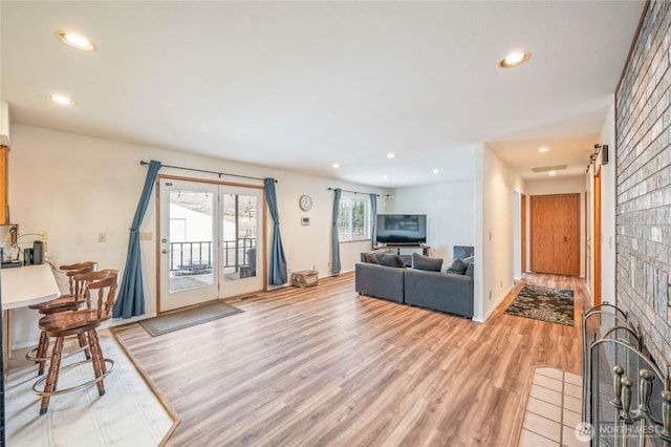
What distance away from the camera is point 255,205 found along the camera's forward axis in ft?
18.0

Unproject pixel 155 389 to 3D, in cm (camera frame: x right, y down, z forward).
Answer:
(-145, 134, 239)

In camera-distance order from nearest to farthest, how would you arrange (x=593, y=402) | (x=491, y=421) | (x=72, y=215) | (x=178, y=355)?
(x=593, y=402) < (x=491, y=421) < (x=178, y=355) < (x=72, y=215)

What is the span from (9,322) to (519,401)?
4.39 meters

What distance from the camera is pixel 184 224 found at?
14.9 ft

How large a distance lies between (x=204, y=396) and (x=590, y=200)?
224 inches

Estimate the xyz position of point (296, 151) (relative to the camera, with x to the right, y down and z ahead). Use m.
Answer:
(-0.58, -1.05, 4.37)

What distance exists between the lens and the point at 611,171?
258cm

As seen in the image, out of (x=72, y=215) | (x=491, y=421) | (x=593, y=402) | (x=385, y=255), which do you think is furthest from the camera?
(x=385, y=255)

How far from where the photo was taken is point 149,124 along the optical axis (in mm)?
3172

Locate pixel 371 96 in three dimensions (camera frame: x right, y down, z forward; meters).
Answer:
(0.30, -1.06, 2.49)

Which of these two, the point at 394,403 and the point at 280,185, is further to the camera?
the point at 280,185

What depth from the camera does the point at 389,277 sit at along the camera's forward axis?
4.87 metres

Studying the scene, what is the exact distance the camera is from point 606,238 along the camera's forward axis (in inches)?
115

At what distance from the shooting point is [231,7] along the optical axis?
1.49 metres

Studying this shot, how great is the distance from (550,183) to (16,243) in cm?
959

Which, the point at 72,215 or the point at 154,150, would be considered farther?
the point at 154,150

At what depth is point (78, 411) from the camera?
2.13 meters

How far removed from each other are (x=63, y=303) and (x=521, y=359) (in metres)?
4.31

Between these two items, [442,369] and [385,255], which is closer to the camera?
[442,369]

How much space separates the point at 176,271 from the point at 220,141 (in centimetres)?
209

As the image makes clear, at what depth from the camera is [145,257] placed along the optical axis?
161 inches

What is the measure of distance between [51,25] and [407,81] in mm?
2173
